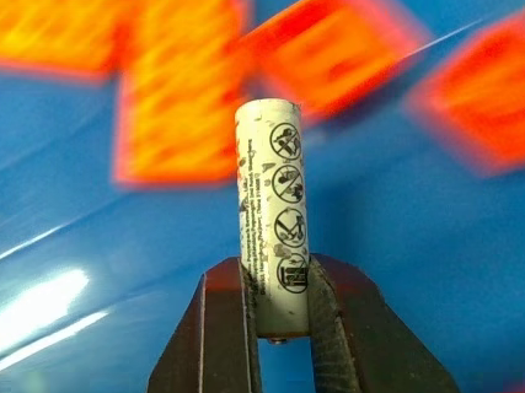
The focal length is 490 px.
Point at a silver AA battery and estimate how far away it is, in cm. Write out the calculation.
Location: (274, 241)
Opposite edges: (268, 99), (278, 338)
Size in the image = √((278 - 268)² + (338 - 99)²) = 239 px
Actual size ≈ 4.8 cm
Depth = focal length · actual size / size in the image = 490 · 4.8 / 239 = 9.8 cm
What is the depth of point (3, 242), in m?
0.140
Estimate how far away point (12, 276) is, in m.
0.137
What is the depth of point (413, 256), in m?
0.127
